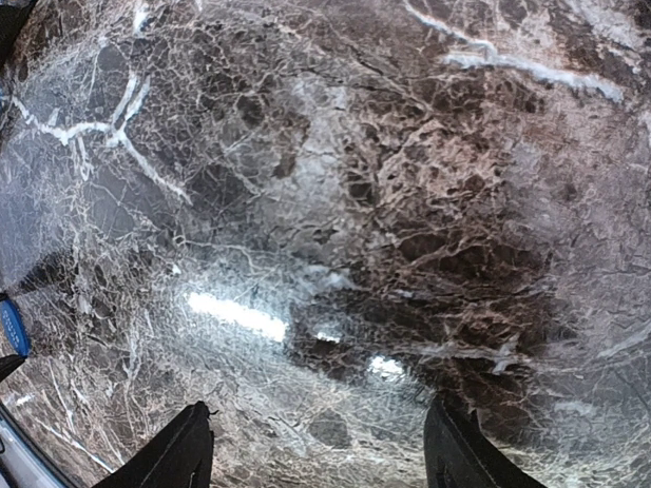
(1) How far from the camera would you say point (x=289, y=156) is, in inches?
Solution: I'd estimate 3.9 inches.
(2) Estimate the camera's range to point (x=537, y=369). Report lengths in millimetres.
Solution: The depth is 86 millimetres.
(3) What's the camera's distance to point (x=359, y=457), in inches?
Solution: Maybe 4.4 inches.
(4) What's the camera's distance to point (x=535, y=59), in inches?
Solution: The camera is 2.8 inches from point (x=535, y=59).
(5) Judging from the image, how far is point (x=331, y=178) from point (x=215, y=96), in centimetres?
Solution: They're about 4.6 centimetres apart.
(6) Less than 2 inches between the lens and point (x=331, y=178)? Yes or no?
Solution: No.
